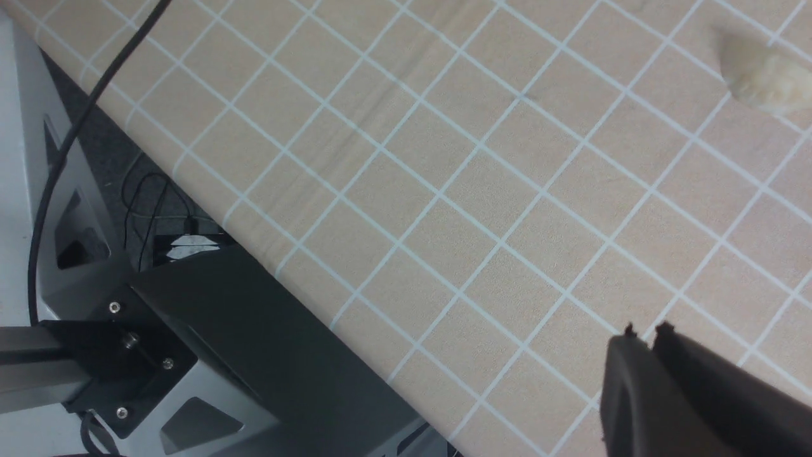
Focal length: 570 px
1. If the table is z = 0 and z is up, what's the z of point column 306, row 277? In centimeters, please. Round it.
Its height is 0 cm.
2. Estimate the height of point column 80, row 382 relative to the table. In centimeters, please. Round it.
It's 7 cm up.
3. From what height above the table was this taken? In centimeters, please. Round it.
It's 35 cm up.
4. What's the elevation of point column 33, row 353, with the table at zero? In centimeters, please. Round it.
Its height is 8 cm.
